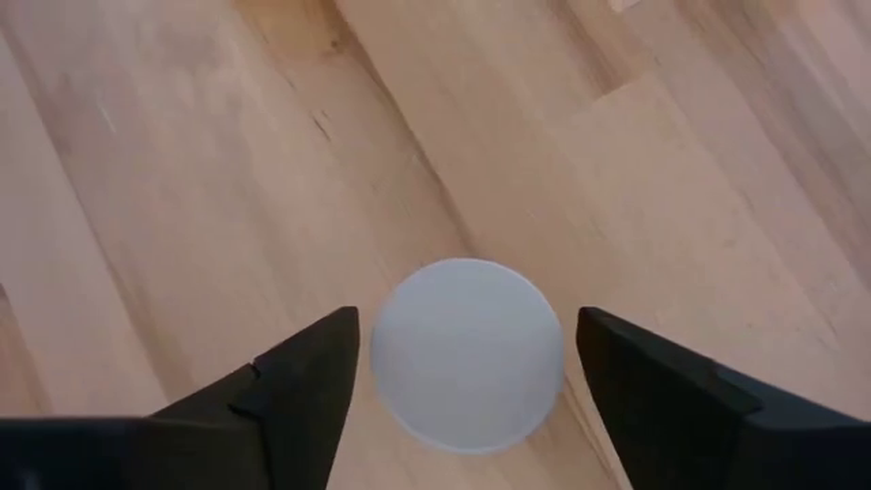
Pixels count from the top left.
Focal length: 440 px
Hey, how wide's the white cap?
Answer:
About 0.043 m
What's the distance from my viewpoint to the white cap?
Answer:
About 0.099 m
